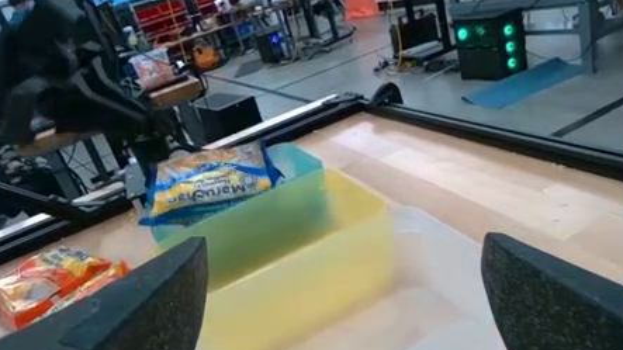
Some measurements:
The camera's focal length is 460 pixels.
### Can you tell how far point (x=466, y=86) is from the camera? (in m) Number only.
3.72

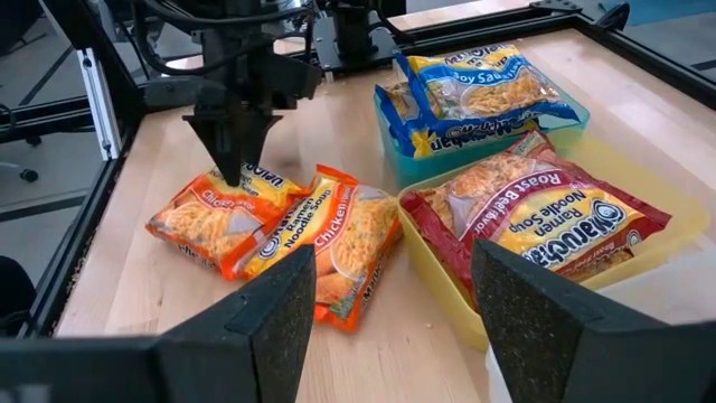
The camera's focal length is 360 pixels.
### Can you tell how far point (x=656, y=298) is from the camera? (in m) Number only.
0.26

